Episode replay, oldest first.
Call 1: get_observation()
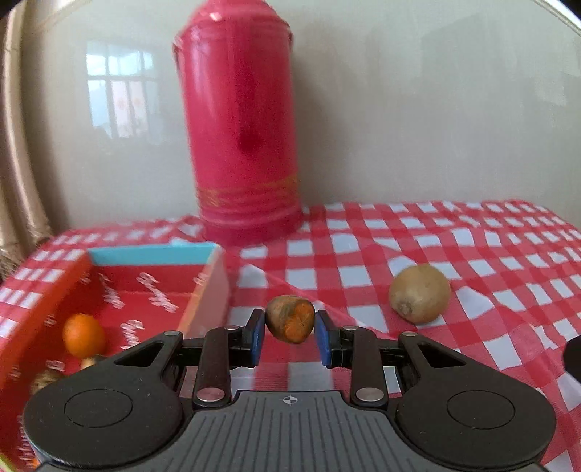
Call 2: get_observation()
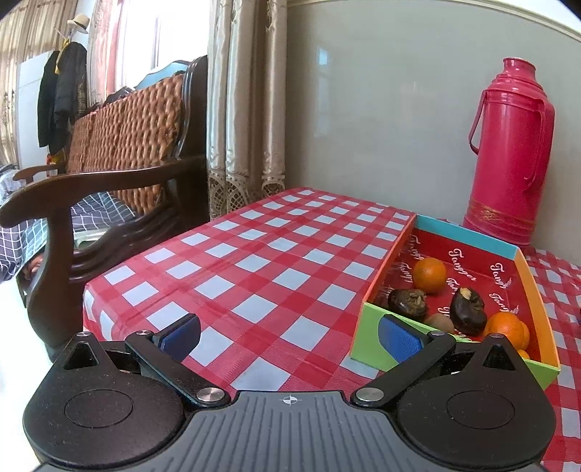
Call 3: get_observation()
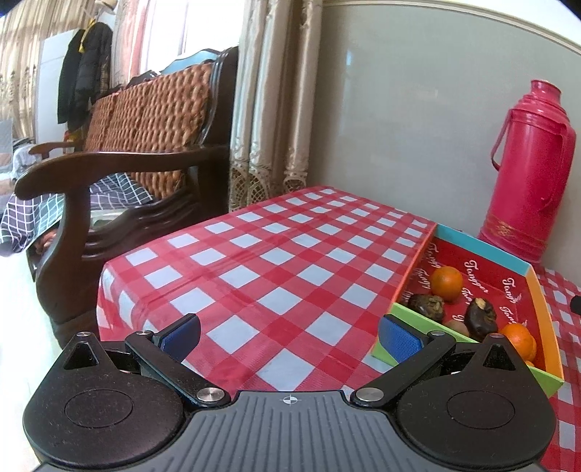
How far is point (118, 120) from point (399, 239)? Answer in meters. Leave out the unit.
1.405
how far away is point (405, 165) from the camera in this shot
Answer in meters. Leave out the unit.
0.574
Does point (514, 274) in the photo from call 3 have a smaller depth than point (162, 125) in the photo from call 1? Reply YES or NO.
YES
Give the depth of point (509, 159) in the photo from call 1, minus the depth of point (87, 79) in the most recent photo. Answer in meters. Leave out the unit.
-0.797
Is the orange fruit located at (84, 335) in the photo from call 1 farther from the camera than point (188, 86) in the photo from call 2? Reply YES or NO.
NO
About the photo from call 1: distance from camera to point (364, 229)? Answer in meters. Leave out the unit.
0.360
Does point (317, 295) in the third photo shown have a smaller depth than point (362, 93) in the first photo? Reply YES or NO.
YES
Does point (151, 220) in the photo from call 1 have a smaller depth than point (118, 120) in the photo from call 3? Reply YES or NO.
YES
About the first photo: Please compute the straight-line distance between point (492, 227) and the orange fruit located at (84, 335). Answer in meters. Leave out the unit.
0.539
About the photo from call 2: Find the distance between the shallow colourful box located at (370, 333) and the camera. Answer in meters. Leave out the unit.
0.178
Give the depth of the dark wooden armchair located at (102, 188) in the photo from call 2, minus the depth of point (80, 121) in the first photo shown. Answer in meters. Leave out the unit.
0.095
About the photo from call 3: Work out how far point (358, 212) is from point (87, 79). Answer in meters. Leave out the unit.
2.039
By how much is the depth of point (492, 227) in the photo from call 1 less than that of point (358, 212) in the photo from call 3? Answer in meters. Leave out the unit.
0.174
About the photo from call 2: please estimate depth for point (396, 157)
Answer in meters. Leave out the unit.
0.558
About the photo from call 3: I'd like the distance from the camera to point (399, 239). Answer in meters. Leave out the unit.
0.427
